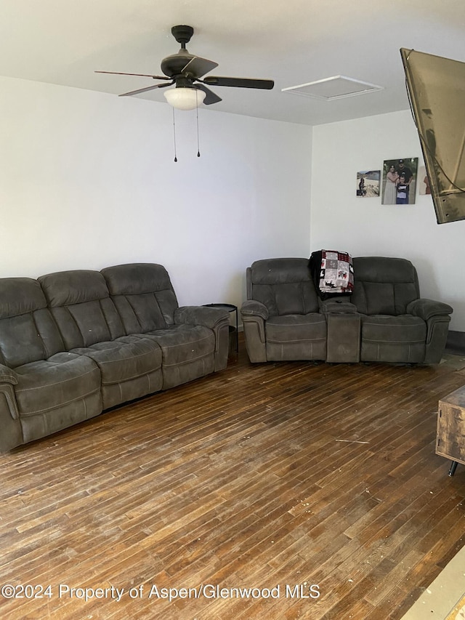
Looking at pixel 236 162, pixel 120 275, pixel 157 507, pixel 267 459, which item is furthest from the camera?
pixel 236 162

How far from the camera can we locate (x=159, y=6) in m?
2.38

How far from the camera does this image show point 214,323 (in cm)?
415

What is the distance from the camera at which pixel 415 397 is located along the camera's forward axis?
11.9 ft

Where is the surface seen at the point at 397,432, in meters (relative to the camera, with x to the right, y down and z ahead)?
(1.15, 0.85, 3.06)

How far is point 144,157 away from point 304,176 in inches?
96.3

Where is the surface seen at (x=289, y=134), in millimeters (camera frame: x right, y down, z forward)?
(742, -2286, 5719)

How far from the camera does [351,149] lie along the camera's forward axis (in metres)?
5.62

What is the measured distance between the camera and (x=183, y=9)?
7.93ft

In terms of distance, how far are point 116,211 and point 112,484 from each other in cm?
272

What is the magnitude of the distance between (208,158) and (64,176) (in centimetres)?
167

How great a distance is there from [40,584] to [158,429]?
1.38 meters

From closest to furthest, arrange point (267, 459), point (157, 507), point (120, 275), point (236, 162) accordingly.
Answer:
1. point (157, 507)
2. point (267, 459)
3. point (120, 275)
4. point (236, 162)

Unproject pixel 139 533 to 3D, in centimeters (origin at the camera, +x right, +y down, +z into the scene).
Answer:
(-45, 109, 213)

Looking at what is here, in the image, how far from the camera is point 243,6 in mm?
2402

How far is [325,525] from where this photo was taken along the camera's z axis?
2162 mm

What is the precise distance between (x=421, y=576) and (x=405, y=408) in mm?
1717

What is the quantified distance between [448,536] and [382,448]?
31.4 inches

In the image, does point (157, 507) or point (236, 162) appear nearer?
point (157, 507)

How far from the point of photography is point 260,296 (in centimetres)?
478

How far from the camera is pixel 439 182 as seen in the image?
2.15 metres

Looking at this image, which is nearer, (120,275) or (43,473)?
(43,473)

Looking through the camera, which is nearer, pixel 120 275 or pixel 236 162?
pixel 120 275
